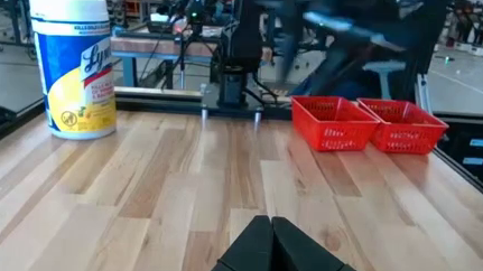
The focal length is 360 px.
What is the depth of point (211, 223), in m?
0.407
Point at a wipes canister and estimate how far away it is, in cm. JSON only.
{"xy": [68, 15], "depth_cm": 50.1}
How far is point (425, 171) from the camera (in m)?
0.565
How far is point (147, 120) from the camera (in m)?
0.698
